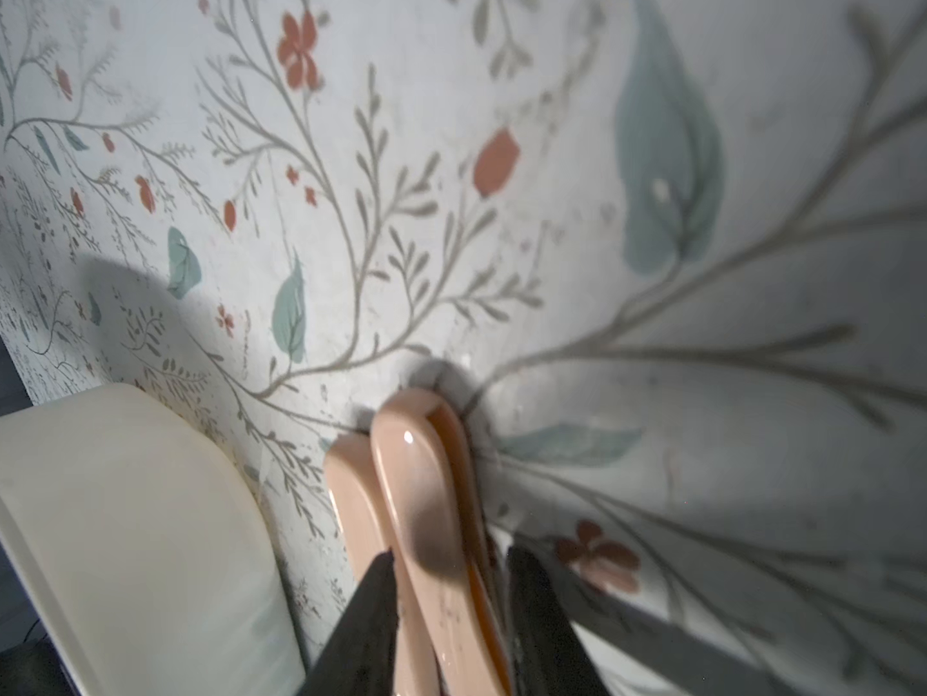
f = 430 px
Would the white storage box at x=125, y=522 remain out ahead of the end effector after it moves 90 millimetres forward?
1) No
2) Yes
1
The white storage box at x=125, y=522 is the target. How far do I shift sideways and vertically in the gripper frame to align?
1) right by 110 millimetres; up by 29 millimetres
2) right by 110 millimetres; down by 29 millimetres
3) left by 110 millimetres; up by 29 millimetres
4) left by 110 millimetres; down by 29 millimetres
4
